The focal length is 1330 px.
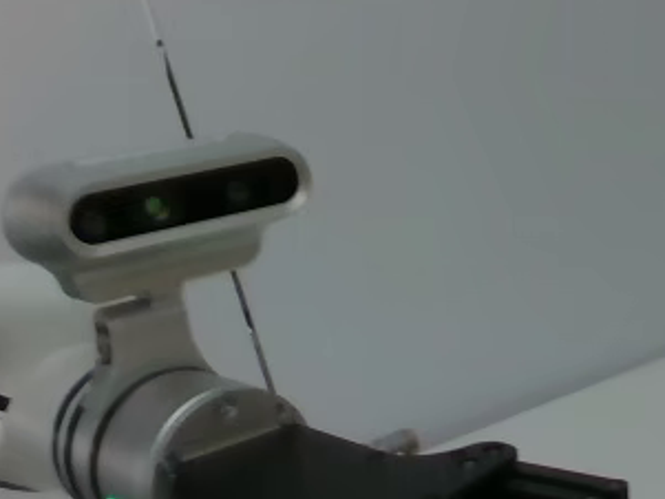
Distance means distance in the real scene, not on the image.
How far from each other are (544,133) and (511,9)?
0.279ft

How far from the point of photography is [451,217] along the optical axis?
87.3cm

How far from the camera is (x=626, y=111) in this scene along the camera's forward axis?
888 millimetres

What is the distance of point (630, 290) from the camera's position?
0.905 m

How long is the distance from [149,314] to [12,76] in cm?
42.1

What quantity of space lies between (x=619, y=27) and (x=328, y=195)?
228 mm

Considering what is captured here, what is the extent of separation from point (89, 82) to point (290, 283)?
176mm

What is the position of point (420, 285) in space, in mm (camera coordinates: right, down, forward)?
(58, 24, 876)

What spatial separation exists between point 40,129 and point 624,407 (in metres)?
0.398

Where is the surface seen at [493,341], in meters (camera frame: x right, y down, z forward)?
(0.108, 0.062, 0.891)

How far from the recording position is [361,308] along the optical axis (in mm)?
870

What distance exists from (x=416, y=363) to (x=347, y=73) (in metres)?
0.196

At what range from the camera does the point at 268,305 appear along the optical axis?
0.858 metres

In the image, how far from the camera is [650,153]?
89.5cm

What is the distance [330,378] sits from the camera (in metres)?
0.873

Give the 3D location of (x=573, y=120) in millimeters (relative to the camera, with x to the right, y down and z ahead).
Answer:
(161, -86, 881)

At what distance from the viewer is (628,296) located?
0.906 m

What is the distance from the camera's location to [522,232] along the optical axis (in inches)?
34.83
